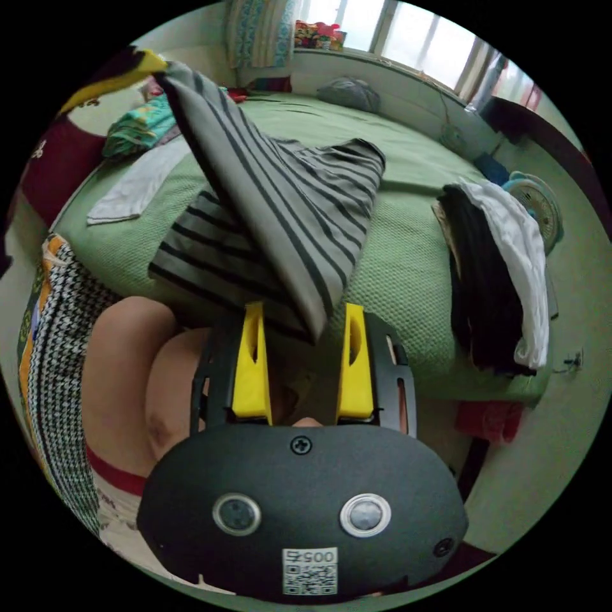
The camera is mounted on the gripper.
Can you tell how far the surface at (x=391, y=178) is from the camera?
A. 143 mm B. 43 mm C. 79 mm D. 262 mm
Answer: D
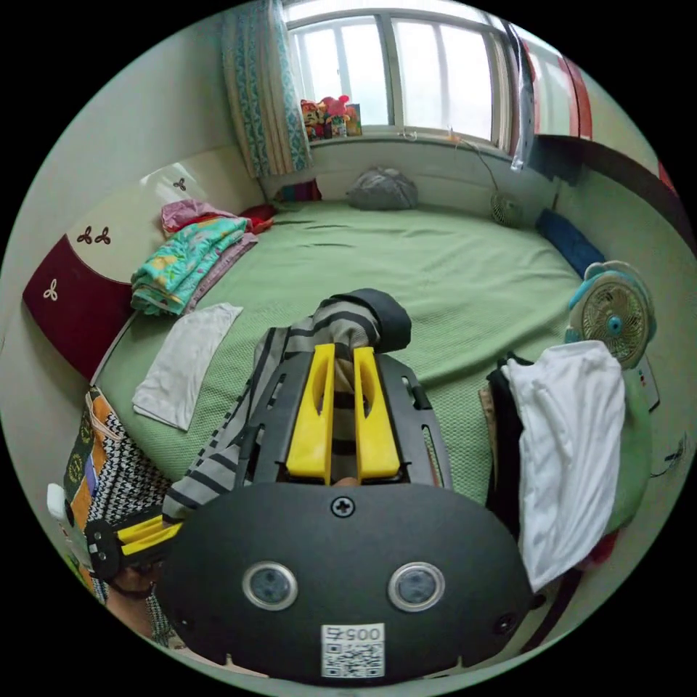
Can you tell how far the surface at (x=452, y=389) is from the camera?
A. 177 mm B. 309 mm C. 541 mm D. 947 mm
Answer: B
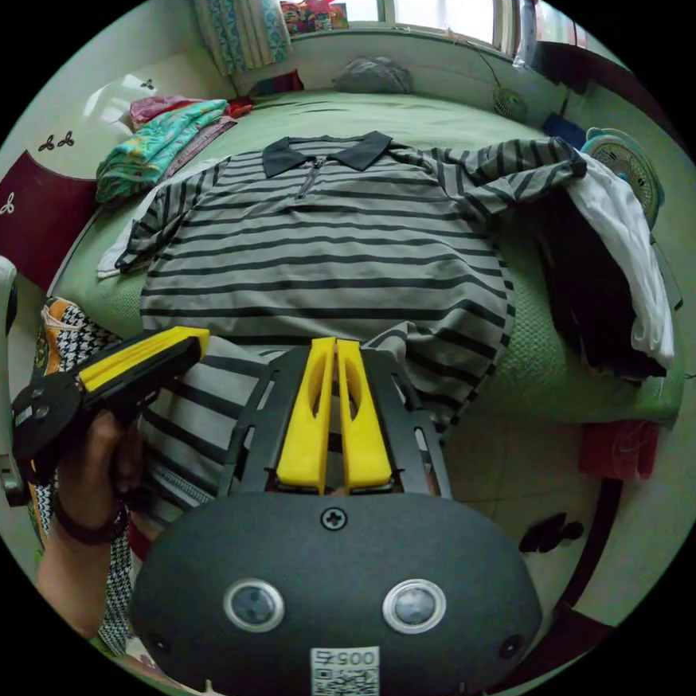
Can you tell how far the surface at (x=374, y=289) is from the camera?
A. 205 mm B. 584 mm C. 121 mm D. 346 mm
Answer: A
